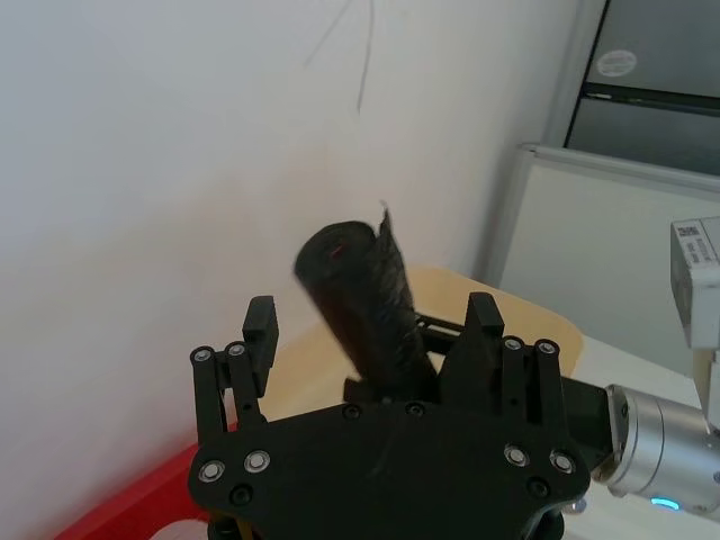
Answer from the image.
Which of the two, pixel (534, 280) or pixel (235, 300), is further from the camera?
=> pixel (534, 280)
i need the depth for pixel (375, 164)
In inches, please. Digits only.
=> 19.4
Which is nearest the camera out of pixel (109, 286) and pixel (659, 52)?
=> pixel (109, 286)
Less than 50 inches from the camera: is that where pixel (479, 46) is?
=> Yes.
